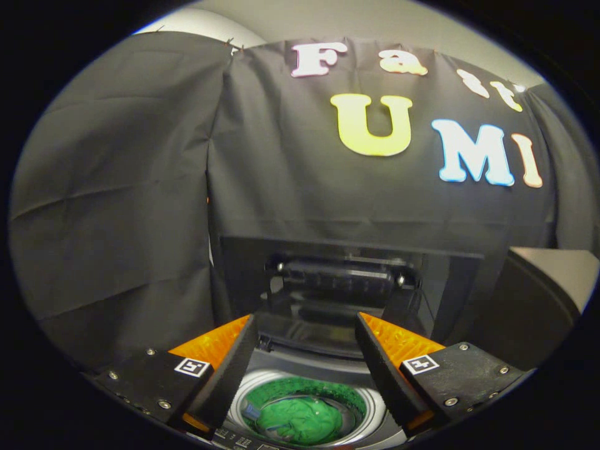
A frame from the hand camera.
> How far off is the washing machine at (304, 369) from whoever took this picture? Give it in centimetres. No need to be exact.
26 cm
> In this photo, does the dark lid at (341, 275) lie less than 10 cm from the point the shot was taken from? Return a boolean.
False
> So how far away from us is pixel (244, 245) in this picture? Give it in centimetres. No need to be exact.
27 cm
> distance camera pixel (151, 251)
Give it in centimetres. No need to be exact.
53 cm
